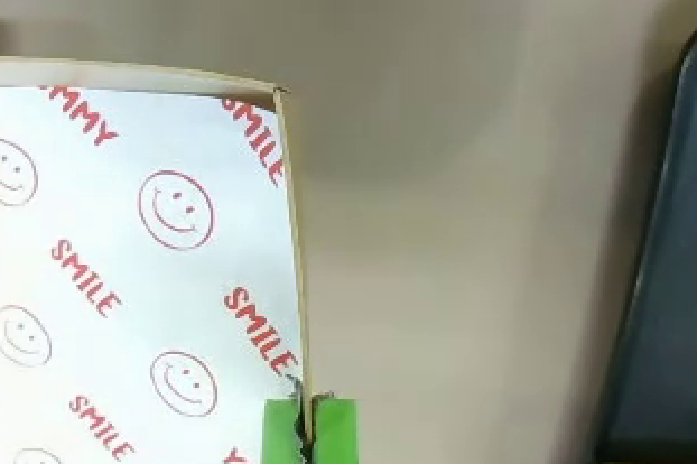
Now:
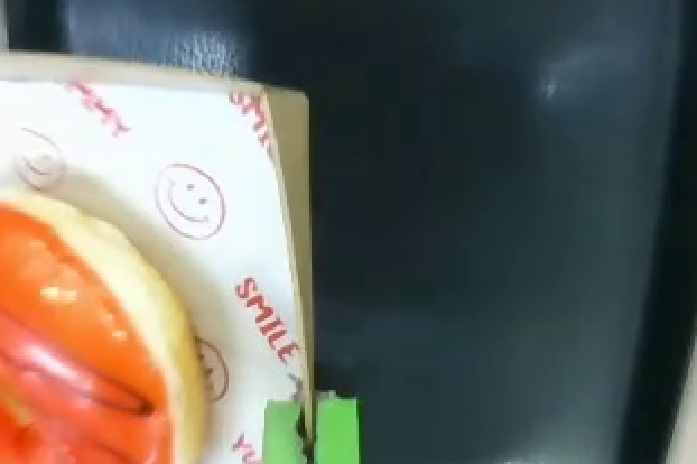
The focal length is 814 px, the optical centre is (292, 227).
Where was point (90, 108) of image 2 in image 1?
moved
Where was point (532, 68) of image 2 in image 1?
out of view
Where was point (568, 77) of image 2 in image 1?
out of view
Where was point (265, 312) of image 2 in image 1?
moved
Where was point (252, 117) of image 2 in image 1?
moved
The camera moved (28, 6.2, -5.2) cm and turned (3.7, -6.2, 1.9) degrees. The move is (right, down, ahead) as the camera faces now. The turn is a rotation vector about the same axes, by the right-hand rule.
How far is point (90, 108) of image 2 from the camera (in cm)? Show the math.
Same point in image 1: it moved, so can't triangulate
Estimated depth ≈ 15.0 cm
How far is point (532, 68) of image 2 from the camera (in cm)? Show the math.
Same point in image 1: out of view, so can't triangulate
Estimated depth ≈ 29.4 cm
